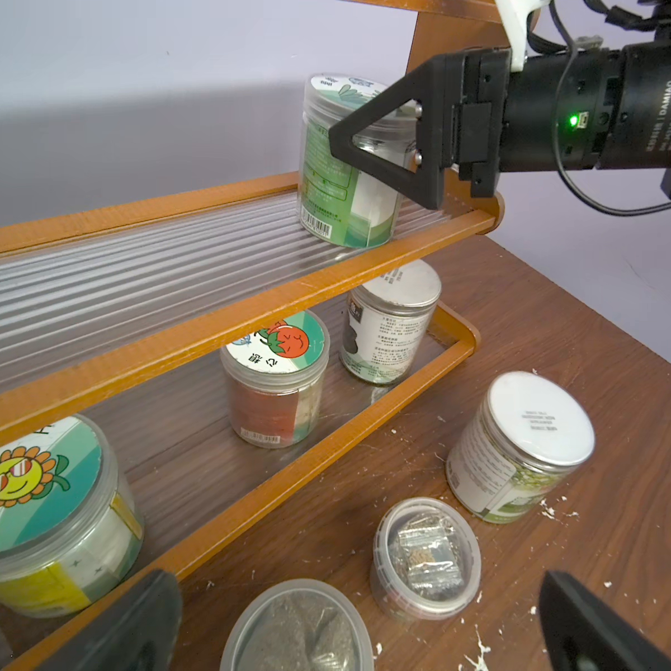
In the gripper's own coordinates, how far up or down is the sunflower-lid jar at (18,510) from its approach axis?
down by 5.3 centimetres
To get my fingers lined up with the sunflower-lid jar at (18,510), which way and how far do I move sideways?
left by 16.2 centimetres
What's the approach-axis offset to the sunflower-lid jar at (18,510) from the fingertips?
around 7.0 centimetres
